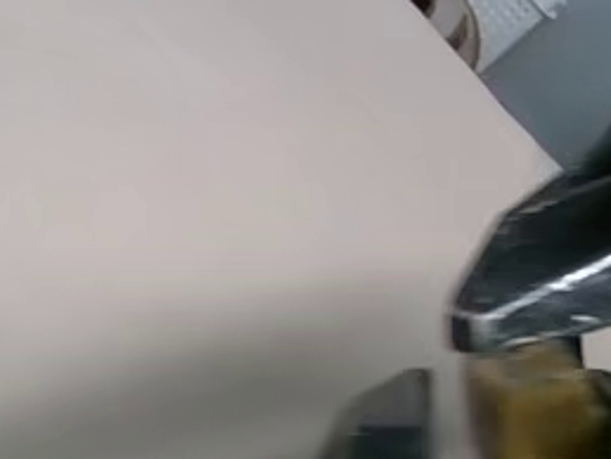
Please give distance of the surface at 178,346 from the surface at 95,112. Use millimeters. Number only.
95
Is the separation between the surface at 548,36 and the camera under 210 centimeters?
Yes
